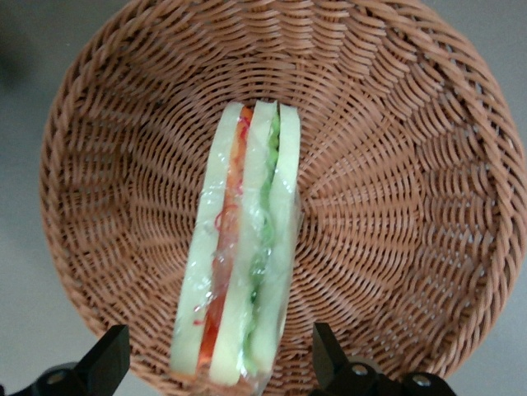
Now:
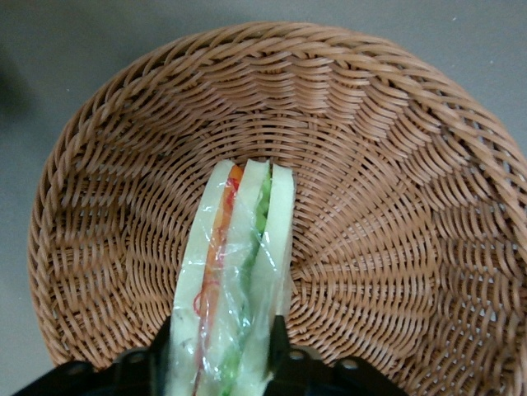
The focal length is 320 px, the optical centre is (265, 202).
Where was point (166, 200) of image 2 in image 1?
[165, 146]
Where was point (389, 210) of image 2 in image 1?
[374, 146]
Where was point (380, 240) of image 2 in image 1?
[366, 174]
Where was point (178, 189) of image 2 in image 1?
[175, 135]
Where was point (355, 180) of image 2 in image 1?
[341, 117]
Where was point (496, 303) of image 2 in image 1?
[472, 224]
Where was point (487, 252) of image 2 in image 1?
[463, 177]
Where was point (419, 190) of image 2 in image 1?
[402, 125]
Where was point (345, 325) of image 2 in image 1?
[335, 258]
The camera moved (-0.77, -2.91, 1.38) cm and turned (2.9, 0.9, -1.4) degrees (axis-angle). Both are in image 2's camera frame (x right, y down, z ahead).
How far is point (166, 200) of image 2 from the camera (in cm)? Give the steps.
Same point in image 1: (165, 146)
Lens distortion: small
With the camera's turn undone = (165, 146) rotated by (-2.9, -0.9, 1.4) degrees = (161, 160)
Disparity in y = 160 - 200 = -40 px
Pixels from centre = 160 - 202 = -42 px
Depth = (focal length * move down - pixels from centre * move ahead) / disparity = (320 * (-2.91) - (-42) * 1.38) / (-40) = (-931.2 - (-57.96)) / (-40) = -873.24 / (-40) = 21.8 cm
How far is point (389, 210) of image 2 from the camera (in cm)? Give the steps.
Same point in image 1: (374, 146)
Lens distortion: small
With the camera's turn undone = (374, 146) rotated by (-2.9, -0.9, 1.4) degrees = (369, 165)
Disparity in y = 165 - 210 = -45 px
Pixels from centre = 165 - 202 = -37 px
Depth = (focal length * move down - pixels from centre * move ahead) / disparity = (320 * (-2.91) - (-37) * 1.38) / (-45) = (-931.2 - (-51.06)) / (-45) = -880.14 / (-45) = 19.6 cm
